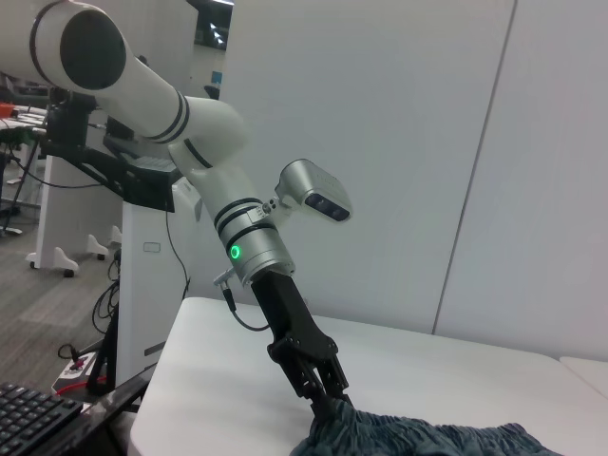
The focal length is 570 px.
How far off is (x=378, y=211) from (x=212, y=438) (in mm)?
457

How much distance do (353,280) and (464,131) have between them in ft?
0.90

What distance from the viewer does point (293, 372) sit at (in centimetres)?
51.8

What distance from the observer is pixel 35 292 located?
2.70 m

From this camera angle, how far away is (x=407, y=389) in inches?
26.76

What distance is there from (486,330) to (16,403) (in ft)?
2.31

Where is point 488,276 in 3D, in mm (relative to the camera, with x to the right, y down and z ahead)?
(274, 74, 889)

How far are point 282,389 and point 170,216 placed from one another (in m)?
1.10

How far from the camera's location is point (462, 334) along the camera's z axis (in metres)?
0.91

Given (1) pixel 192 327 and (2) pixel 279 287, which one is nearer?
(2) pixel 279 287

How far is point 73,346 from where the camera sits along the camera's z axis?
86.93 inches

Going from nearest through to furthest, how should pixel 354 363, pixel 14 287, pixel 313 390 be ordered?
pixel 313 390
pixel 354 363
pixel 14 287

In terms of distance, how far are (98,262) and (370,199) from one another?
2.78 meters

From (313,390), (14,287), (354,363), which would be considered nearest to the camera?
(313,390)

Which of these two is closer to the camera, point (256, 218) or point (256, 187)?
point (256, 218)

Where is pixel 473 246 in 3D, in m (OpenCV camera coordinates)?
(0.248, 0.026, 0.876)

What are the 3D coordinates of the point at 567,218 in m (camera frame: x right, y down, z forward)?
(0.384, -0.015, 0.867)

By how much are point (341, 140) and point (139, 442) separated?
506 mm

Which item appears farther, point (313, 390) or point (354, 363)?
point (354, 363)

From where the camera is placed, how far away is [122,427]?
0.78m

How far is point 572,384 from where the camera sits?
0.81 metres

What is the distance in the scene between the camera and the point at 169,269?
167.5 centimetres

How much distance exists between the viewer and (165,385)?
575mm
